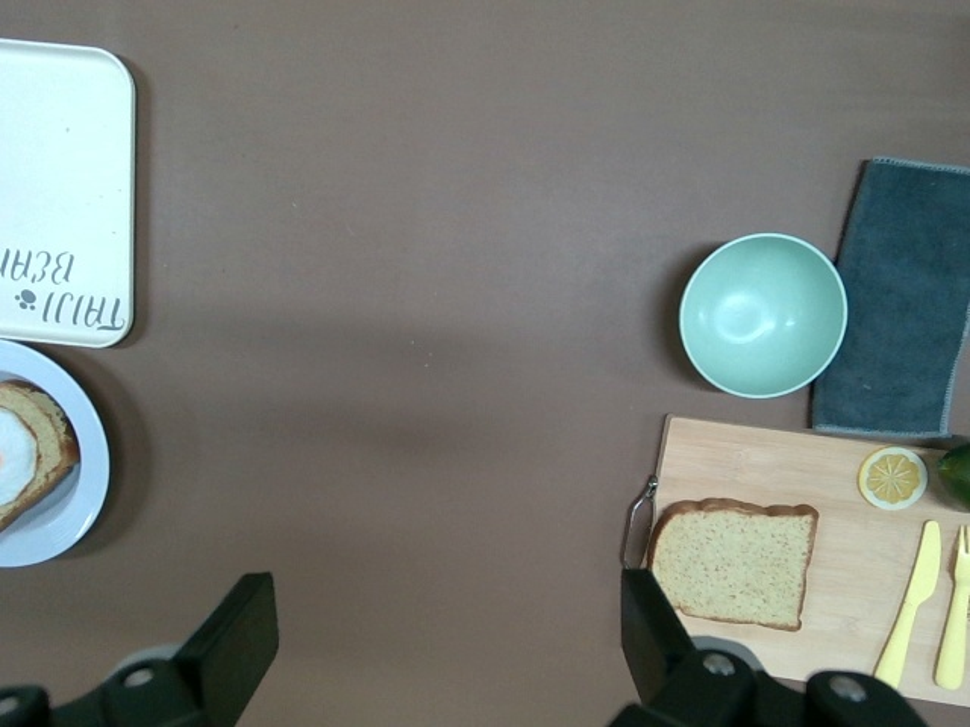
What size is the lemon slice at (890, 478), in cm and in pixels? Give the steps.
True span ≈ 6.0 cm
Edges: (858, 478), (926, 478)
Span in the image = 926 − 858 = 68 px
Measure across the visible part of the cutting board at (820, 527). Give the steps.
True span ≈ 23.8 cm
Edges: (801, 679), (833, 436)
Span in the image = √((833 − 801)² + (679 − 436)²) = 245 px
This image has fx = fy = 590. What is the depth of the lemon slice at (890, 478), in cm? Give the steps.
Distance = focal length × true span / span in the image = 590 × 6.0 / 68 = 52.1 cm
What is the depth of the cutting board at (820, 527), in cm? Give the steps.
Distance = focal length × true span / span in the image = 590 × 23.8 / 245 = 57.3 cm
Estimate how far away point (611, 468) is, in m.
0.55
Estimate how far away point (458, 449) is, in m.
0.55
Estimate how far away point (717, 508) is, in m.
0.52
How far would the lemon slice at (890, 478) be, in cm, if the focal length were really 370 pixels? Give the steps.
Distance = focal length × true span / span in the image = 370 × 6.0 / 68 = 32.6 cm
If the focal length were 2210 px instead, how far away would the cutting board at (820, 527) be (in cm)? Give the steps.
Distance = focal length × true span / span in the image = 2210 × 23.8 / 245 = 214.7 cm
